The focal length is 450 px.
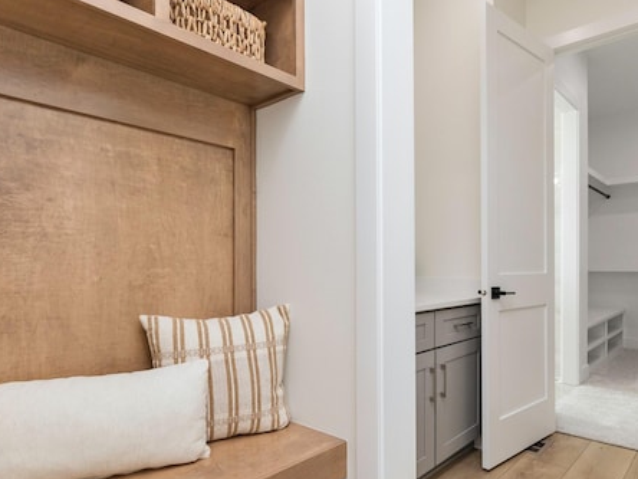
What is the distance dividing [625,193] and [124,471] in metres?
5.45

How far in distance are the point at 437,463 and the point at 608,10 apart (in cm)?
255

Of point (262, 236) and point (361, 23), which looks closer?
point (361, 23)

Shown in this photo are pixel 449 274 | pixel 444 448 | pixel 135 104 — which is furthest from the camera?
pixel 449 274

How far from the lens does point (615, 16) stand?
239 cm

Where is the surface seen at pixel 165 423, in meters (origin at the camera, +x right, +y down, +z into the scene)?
(-0.40, 0.48, 1.18)

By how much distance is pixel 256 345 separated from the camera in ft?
4.73

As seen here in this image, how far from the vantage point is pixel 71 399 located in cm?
111

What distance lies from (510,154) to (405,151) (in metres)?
1.17

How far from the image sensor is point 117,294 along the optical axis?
137cm

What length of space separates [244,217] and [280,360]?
1.75 ft

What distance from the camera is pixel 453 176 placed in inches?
100

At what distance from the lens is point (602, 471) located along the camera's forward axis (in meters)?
1.97

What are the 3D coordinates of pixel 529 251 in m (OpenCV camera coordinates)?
(1.13, 0.06, 2.34)

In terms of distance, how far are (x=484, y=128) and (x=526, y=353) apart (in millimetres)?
1179

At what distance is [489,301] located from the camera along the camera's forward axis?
6.81 ft

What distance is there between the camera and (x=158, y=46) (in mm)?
1282

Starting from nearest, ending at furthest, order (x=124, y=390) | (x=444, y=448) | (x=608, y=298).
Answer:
(x=124, y=390)
(x=444, y=448)
(x=608, y=298)

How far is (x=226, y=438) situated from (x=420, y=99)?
2.18m

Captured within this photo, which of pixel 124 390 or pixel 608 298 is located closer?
pixel 124 390

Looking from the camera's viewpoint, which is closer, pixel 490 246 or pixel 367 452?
pixel 367 452

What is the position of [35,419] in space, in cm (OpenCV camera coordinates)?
(-65, 42, 106)

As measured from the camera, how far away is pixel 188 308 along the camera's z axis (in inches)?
59.8
